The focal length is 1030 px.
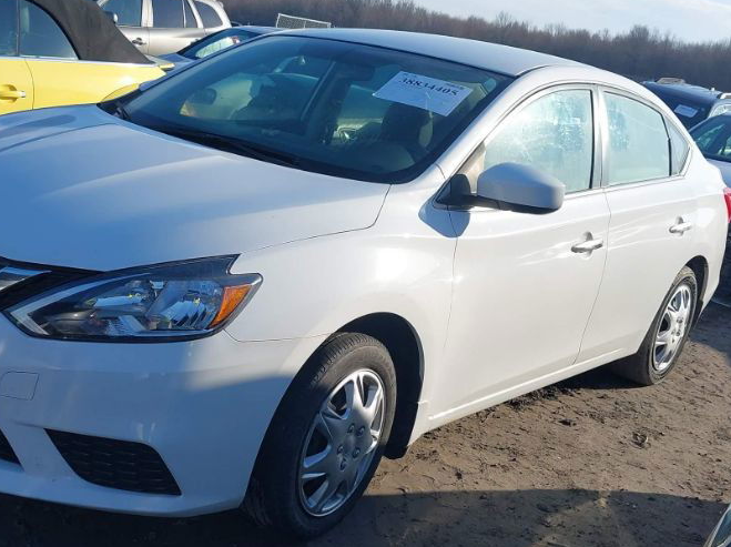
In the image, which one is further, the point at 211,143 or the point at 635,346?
the point at 635,346

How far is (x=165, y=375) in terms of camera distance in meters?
2.83

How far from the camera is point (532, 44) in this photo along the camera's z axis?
5974 cm

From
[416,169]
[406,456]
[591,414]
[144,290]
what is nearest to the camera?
[144,290]

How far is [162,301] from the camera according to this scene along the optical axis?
2.89 meters

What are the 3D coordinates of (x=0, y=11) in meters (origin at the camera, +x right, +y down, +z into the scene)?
(-2.19, -1.58, 6.03)

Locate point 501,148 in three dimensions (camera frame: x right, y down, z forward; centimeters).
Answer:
(53, -49, 407)

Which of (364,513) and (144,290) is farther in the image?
(364,513)

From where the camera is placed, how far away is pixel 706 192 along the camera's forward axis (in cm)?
575

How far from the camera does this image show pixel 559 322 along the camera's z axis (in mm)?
4479

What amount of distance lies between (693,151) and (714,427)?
60.1 inches

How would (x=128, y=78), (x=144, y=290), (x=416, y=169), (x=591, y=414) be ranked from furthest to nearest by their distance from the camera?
(x=128, y=78), (x=591, y=414), (x=416, y=169), (x=144, y=290)

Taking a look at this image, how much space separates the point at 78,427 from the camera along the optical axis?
283 centimetres

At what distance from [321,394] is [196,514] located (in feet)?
1.76

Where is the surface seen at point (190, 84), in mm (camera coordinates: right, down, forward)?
(-776, -836, 4508)

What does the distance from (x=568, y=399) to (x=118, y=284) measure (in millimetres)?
3373

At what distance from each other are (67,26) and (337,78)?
2.81 m

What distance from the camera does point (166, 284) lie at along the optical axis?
2901 millimetres

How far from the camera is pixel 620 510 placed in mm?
4432

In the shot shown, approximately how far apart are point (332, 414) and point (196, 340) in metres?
0.67

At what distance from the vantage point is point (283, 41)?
4766 mm

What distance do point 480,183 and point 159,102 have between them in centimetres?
149

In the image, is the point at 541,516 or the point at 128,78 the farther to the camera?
the point at 128,78
